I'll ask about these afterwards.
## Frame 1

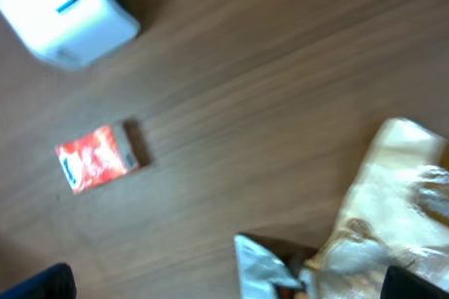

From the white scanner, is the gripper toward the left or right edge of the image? Right.
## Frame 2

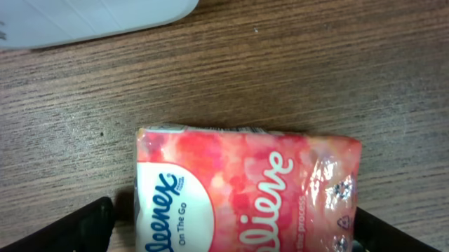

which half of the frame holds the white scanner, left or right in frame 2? Left.
